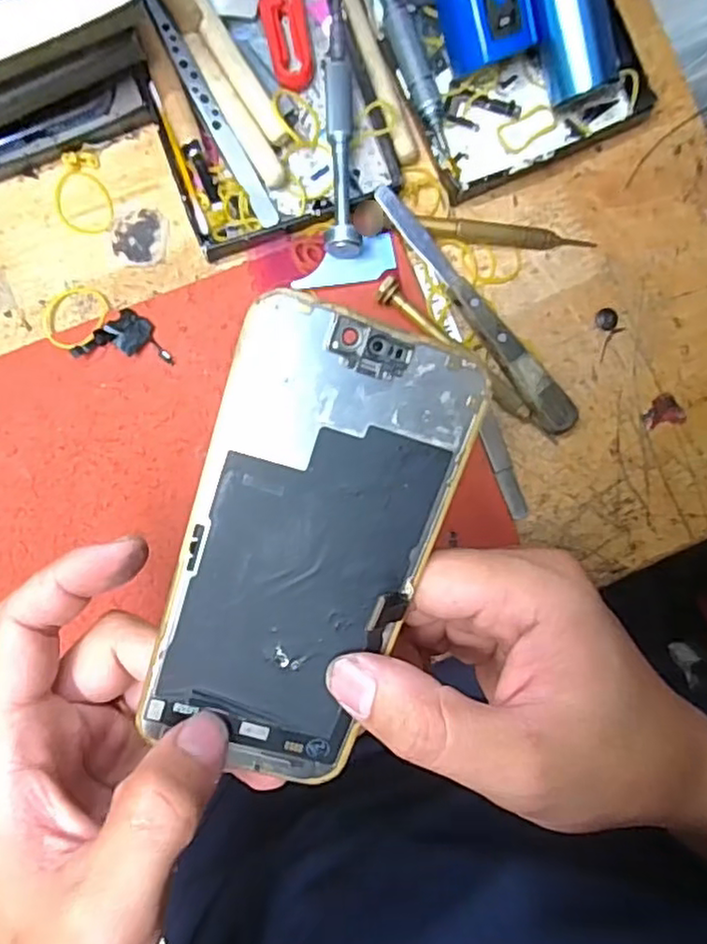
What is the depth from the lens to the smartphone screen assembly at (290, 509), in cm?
19.3
